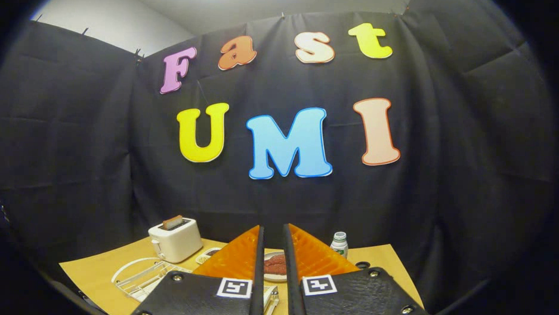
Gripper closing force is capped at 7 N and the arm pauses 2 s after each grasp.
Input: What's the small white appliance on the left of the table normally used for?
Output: Toasting bread
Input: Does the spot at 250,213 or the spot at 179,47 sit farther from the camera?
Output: Looks like the spot at 179,47.
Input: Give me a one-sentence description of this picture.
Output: A gripper with orange and black fingers reaches over a table holding a white toaster and other items, in front of a black curtain with colourful letters spelling "Fast UMI".
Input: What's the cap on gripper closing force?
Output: 7 N
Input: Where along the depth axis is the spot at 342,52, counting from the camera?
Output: 75.4 centimetres or so.
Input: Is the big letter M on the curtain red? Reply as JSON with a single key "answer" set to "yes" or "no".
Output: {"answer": "no"}
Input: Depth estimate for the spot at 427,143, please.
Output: Around 64.5 centimetres.
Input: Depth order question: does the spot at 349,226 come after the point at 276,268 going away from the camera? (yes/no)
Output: yes
